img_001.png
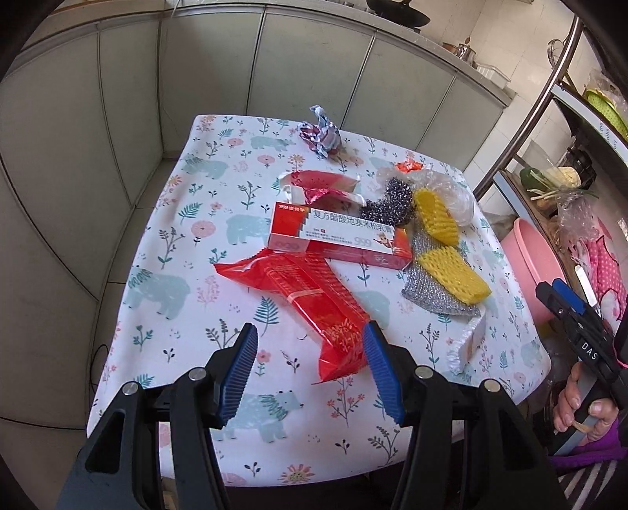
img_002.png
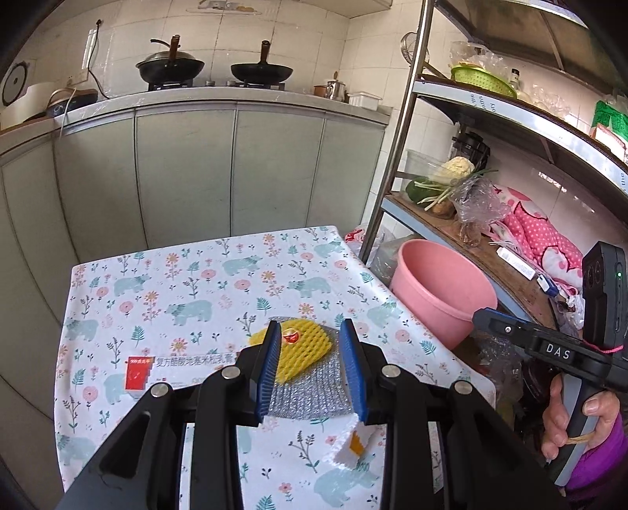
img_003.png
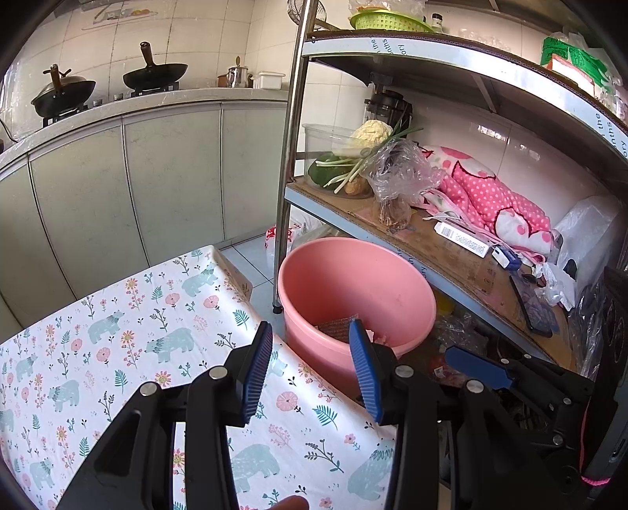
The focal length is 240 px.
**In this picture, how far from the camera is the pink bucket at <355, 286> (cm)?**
Approx. 44.8cm

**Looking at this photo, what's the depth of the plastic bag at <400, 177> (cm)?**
Approx. 47.5cm

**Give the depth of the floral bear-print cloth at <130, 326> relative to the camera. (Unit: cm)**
Approx. 24.9cm

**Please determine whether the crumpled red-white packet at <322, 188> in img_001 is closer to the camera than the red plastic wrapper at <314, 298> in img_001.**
Nope

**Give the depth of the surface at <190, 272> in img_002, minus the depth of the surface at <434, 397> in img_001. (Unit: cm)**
27.5cm

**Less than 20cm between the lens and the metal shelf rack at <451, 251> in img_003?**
Nope

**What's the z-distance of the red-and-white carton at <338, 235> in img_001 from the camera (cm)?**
Approx. 21.0cm

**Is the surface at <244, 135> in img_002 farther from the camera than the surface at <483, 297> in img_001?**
Yep

